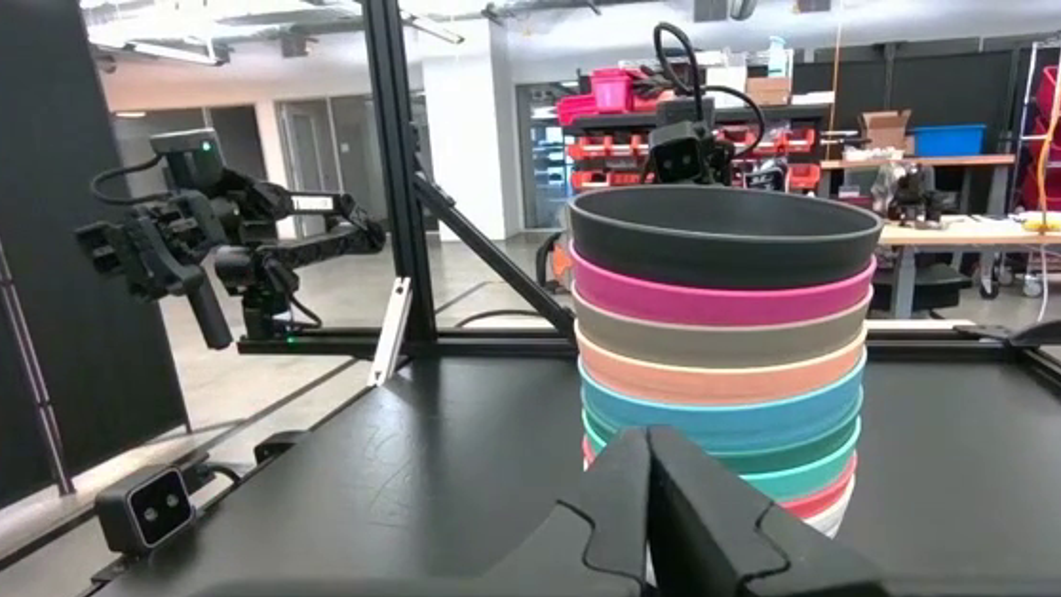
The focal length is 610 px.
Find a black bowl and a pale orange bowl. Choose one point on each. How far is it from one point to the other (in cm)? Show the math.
Black bowl: pixel (793, 253), depth ≈ 25.1 cm
Pale orange bowl: pixel (641, 379), depth ≈ 28.4 cm
Offset in the image plane ≈ 8.0 cm
Depth offset = 28.4 - 25.1 = 3.3 cm
Distance = √(offset in the image plane² + depth offset²) = √(8.0² + 3.3²) = 8.7 cm
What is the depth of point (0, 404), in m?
2.379
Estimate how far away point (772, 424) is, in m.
0.277
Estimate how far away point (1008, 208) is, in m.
4.386
